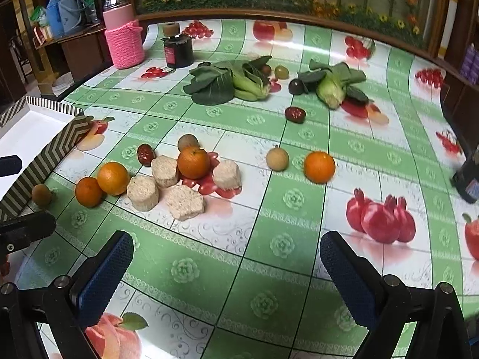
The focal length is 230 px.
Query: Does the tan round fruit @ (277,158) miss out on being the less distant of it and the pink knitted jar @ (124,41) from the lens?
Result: No
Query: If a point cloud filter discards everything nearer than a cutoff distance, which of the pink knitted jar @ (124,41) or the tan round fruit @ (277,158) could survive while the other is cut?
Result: The pink knitted jar
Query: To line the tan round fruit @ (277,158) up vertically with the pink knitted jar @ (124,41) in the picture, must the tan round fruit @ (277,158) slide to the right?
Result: No
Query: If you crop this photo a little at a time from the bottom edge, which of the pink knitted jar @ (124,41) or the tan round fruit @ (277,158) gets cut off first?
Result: The tan round fruit
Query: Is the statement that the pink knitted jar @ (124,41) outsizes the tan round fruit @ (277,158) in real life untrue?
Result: No
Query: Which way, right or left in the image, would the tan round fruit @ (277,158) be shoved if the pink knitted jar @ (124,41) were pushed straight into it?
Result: Right
